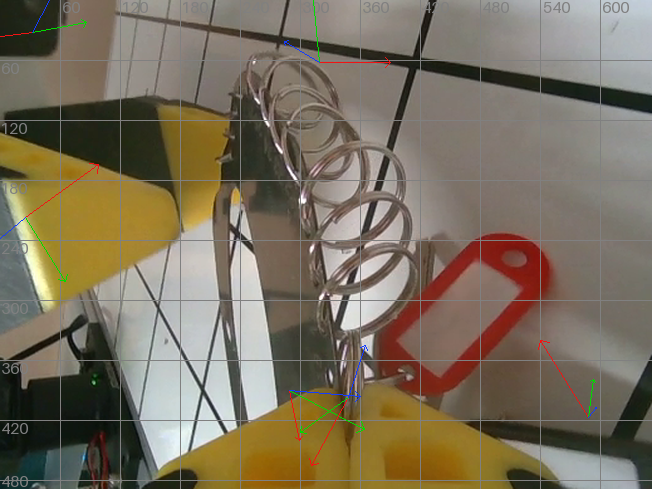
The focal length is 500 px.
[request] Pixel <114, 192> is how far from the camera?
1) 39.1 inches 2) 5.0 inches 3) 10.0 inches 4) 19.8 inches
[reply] 2)
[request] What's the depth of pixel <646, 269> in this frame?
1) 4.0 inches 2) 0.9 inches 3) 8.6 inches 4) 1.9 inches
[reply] 1)
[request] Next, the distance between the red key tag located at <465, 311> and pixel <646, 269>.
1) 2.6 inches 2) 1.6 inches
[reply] 2)
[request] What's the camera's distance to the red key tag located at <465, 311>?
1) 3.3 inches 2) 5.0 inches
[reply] 2)
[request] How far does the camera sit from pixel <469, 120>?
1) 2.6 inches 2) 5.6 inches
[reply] 2)
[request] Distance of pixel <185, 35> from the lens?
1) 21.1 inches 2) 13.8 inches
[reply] 2)
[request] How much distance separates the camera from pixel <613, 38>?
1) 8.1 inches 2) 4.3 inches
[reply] 2)
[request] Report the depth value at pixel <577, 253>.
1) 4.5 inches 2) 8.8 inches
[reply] 1)
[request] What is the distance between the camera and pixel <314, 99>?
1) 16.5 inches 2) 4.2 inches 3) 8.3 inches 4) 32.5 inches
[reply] 3)
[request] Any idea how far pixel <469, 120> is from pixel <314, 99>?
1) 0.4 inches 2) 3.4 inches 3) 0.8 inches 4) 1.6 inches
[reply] 2)
